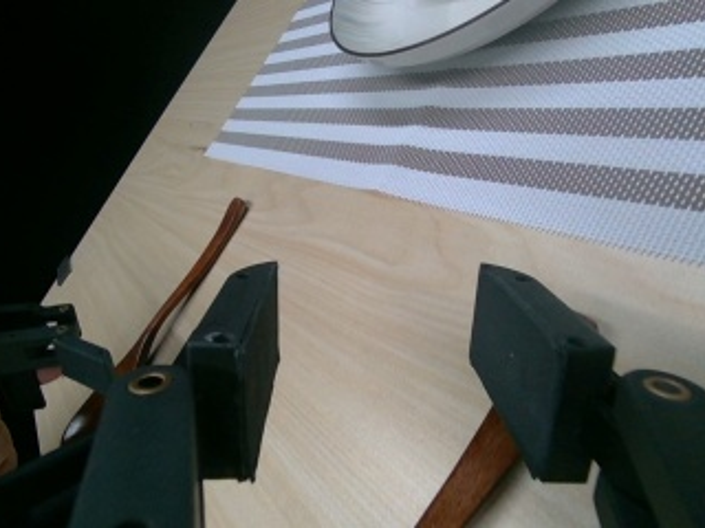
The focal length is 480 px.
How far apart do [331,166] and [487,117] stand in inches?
3.58

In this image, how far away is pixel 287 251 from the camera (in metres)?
0.25

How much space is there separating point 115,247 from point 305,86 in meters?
0.24

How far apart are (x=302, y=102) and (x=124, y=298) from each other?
20.6 centimetres

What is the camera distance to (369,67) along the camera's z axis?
0.932 ft

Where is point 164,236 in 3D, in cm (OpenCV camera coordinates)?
(-15.0, -2.2, 37.4)

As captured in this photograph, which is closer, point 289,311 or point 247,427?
point 247,427

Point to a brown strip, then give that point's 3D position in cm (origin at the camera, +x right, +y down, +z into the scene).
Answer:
[474,474], at (3.3, 5.7, 13.2)

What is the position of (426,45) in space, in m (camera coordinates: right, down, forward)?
(0.030, -0.089, 0.196)

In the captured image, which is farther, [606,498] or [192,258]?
[192,258]

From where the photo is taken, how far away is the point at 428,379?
163 mm

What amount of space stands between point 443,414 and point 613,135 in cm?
10.7

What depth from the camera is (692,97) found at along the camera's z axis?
0.487 feet

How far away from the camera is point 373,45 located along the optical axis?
25.7cm

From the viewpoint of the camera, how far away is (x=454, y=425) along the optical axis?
0.15m

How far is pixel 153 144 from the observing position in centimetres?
51.8

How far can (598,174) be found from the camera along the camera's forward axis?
157mm

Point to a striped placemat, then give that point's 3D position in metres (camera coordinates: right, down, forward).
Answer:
(635, 144), at (0.089, -0.038, 0.154)

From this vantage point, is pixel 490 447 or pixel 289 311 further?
pixel 289 311
